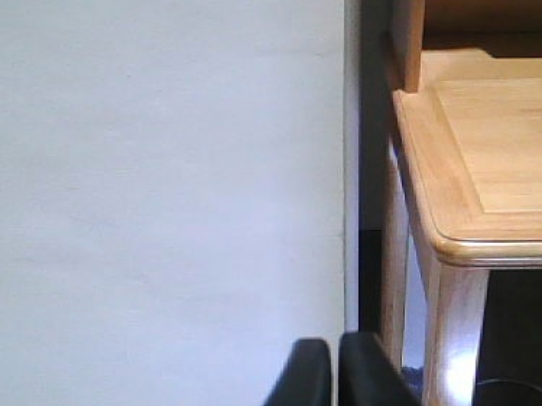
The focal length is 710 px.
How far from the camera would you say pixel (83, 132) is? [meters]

0.796 m

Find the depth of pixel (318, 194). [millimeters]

815 mm

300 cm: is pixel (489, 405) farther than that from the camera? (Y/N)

N

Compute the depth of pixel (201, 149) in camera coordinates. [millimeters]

796 mm

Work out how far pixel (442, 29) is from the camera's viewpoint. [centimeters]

93.2 cm

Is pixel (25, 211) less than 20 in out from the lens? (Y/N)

N

